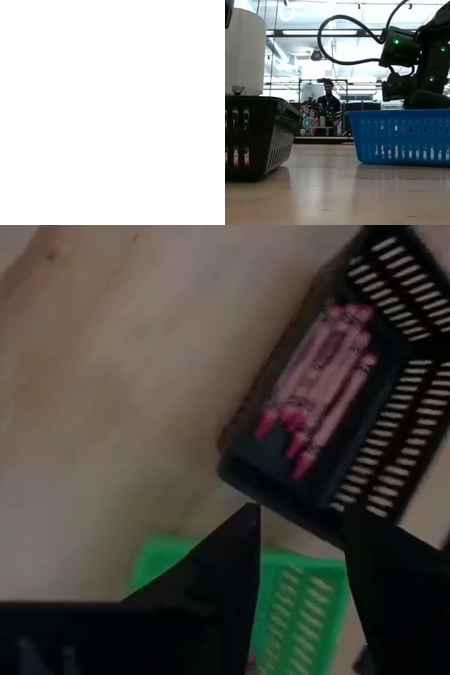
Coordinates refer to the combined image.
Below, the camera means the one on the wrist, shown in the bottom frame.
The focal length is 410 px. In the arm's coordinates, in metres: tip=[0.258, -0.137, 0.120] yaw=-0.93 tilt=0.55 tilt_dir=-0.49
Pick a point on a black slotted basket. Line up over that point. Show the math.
Black slotted basket: pixel (415, 400)
Spot straight below the gripper: (172, 464)
Offset right in the image ≈ 0.145 m
Offset up in the image ≈ 0.034 m
Image right, in the arm's axes = (cos(yaw), sin(yaw)) = (cos(-0.93), sin(-0.93)) = (0.598, -0.802)
Image up, in the arm's axes = (-sin(yaw), cos(yaw)) = (0.802, 0.598)
Move = offset right × image right + offset up × image up = 0.145 × (0.598, -0.802) + 0.034 × (0.802, 0.598) = (0.114, -0.096) m
Target = tip + move = (0.258, -0.137) + (0.114, -0.096) = (0.372, -0.233) m
Length of the move = √(0.114² + (-0.096)²) = 0.149 m
Lined up to begin with (within 0.02 m)? 0.149 ≥ 0.02, so no
